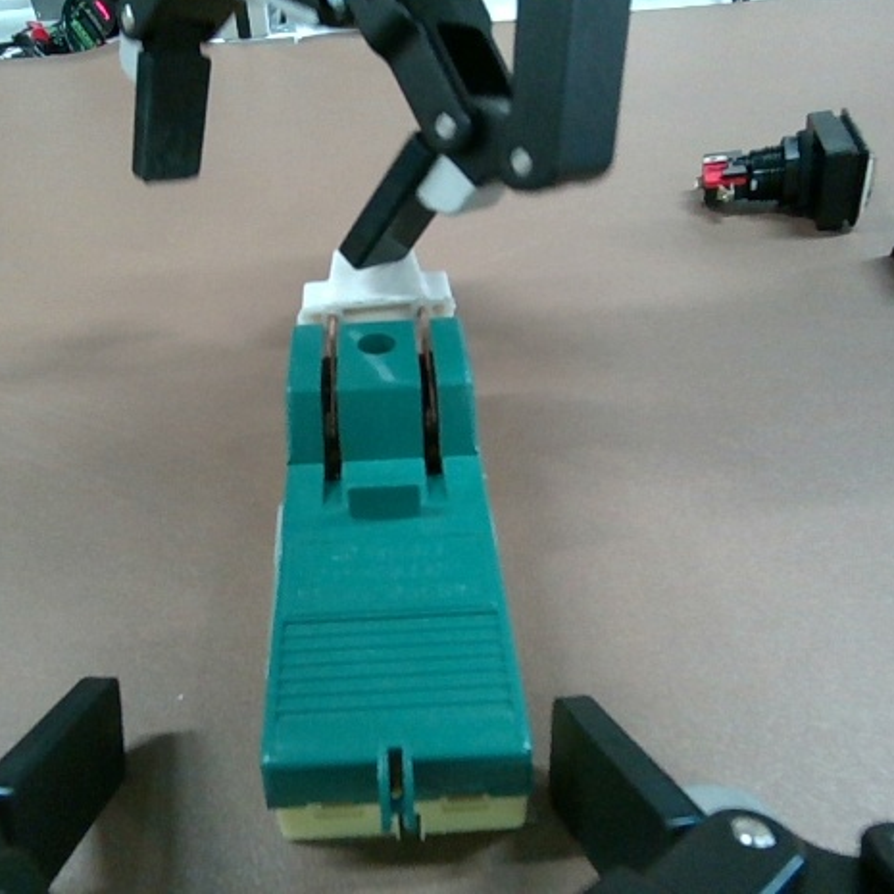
From the fingertips, the distance to the white lever at (383, 289) comes to 10 centimeters.
